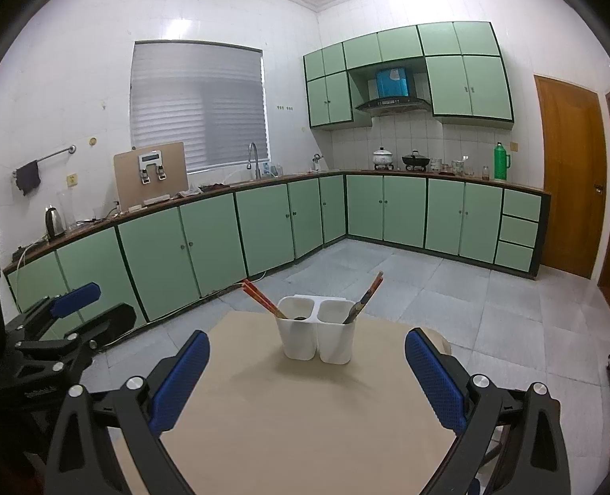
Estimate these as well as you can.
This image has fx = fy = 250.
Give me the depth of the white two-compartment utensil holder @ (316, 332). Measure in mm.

429 mm

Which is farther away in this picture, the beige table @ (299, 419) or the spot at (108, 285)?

the spot at (108, 285)

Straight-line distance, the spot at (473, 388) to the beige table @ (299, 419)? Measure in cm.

36.6 cm

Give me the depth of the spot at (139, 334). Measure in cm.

131.0 cm

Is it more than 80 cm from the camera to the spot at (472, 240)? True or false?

true

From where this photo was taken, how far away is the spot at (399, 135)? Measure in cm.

249.7 cm

